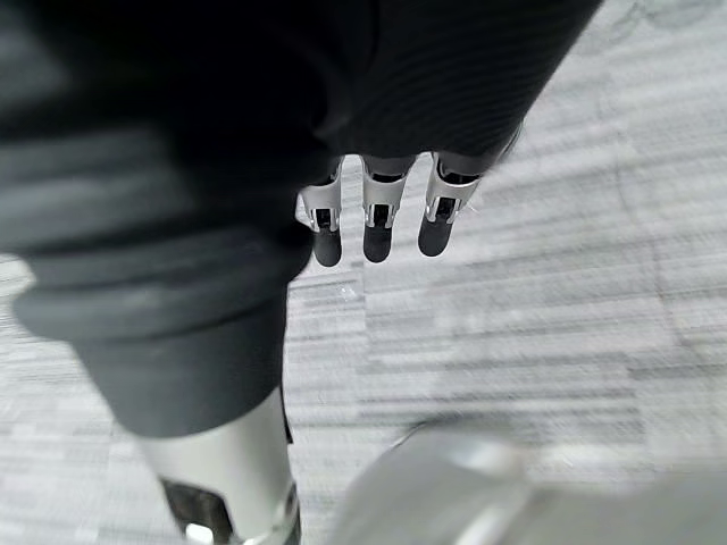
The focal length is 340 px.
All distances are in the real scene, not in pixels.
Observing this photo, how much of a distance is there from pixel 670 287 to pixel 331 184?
1.798 ft

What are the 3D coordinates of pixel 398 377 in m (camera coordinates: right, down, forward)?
(0.068, 0.143, 0.544)

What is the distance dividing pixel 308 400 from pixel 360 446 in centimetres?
11.5

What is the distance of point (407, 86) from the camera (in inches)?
2.43

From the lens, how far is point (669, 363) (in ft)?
1.466

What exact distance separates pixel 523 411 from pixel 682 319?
0.786 feet

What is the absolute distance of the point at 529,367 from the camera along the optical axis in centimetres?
49.2

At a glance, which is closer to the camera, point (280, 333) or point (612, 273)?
point (280, 333)

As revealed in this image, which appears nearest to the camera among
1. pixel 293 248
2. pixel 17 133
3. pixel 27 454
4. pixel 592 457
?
pixel 17 133

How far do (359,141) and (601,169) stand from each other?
599 millimetres

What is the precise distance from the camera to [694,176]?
482 mm

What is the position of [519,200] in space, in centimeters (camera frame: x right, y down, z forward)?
(26.1, -13.7, 54.5)

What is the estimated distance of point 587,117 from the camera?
54.1 cm

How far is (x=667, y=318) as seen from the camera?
1.501 ft

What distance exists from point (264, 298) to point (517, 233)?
55.1 cm

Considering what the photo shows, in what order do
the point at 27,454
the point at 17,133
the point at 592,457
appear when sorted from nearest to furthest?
the point at 17,133, the point at 592,457, the point at 27,454

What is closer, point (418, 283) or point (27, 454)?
point (418, 283)

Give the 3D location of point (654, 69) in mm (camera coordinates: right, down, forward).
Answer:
(467, -339, 526)

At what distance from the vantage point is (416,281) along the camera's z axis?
568 mm

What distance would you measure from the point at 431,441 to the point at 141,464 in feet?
1.865

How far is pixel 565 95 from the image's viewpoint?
559 mm

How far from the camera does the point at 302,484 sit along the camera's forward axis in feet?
1.841

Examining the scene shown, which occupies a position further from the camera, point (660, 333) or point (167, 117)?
point (660, 333)
